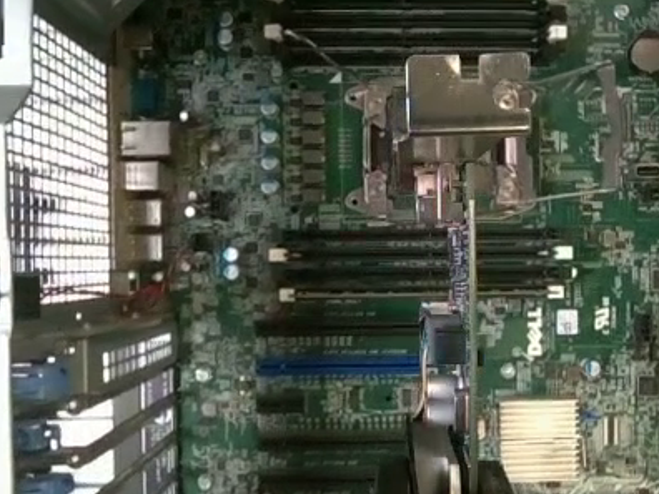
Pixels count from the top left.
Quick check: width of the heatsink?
Approx. 0.042 meters.

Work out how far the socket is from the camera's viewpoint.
Approx. 0.345 meters.

